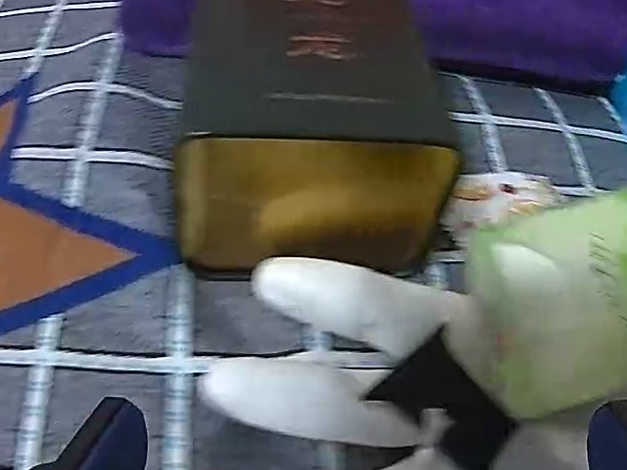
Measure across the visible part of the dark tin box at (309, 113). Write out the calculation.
Physical size ≈ 7.3 cm
Endpoints: (182, 106), (453, 121)
Apparent size = √((453 − 182)² + (121 − 106)²) = 271 px
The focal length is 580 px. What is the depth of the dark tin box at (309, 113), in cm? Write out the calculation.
Depth = focal length × physical size ÷ apparent size = 580 × 7.3 ÷ 271 = 15.6 cm
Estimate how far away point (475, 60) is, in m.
0.270
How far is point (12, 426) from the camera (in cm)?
13.7
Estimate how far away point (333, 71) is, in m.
0.159
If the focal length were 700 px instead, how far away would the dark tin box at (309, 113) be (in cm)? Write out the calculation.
Depth = focal length × physical size ÷ apparent size = 700 × 7.3 ÷ 271 = 18.9 cm
